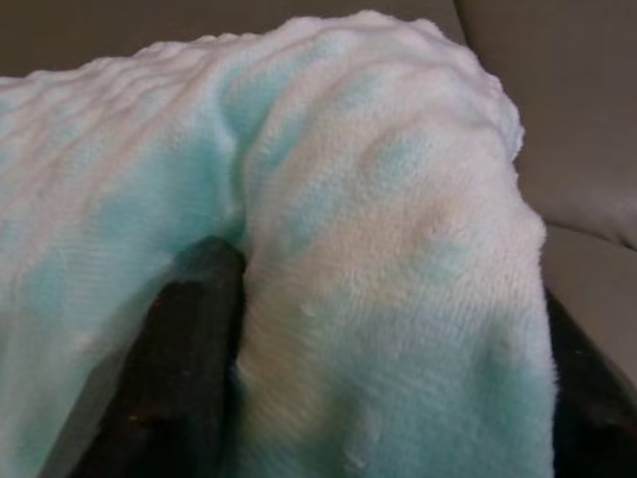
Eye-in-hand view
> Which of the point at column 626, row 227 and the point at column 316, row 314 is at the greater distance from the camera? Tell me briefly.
The point at column 626, row 227 is more distant.
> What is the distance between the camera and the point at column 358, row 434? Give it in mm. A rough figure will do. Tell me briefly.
62 millimetres or so.
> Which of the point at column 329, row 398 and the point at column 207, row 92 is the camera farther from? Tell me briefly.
That's the point at column 207, row 92.
